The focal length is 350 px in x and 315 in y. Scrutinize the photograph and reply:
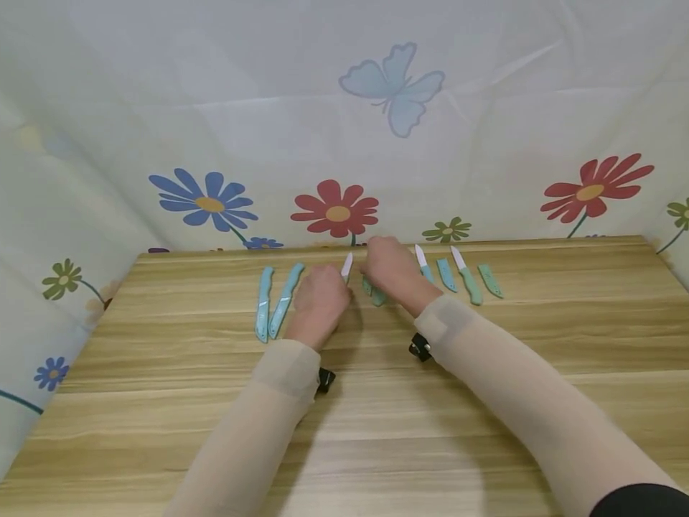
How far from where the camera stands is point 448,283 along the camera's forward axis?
1.994 ft

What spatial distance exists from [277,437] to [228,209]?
397 millimetres

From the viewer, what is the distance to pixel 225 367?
0.550 metres

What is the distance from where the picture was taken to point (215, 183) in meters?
0.553

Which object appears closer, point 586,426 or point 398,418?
point 586,426

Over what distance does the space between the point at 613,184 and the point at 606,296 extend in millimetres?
206

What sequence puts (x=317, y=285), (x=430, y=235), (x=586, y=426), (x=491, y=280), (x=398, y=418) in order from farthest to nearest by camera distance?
1. (x=430, y=235)
2. (x=491, y=280)
3. (x=317, y=285)
4. (x=398, y=418)
5. (x=586, y=426)

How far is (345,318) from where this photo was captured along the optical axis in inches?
23.14

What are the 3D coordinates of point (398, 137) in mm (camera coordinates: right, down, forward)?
(75, -184, 479)

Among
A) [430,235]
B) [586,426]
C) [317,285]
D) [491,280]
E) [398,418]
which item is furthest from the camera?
[430,235]

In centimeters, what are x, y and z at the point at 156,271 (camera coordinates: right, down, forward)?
(-35.8, 2.8, 71.1)

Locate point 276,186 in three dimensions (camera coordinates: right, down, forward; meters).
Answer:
(-0.105, -0.123, 0.557)

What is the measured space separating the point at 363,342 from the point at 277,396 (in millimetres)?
193

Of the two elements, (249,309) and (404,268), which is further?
(249,309)

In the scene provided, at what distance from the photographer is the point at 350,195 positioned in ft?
1.875

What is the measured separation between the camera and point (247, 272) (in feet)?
2.230

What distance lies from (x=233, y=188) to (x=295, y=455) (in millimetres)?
424

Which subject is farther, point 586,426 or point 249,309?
point 249,309

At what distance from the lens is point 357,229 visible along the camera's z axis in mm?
651

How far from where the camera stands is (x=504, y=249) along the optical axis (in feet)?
2.160

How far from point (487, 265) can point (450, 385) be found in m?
0.262

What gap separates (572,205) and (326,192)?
0.429m

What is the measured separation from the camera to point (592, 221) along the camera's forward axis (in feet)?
2.079
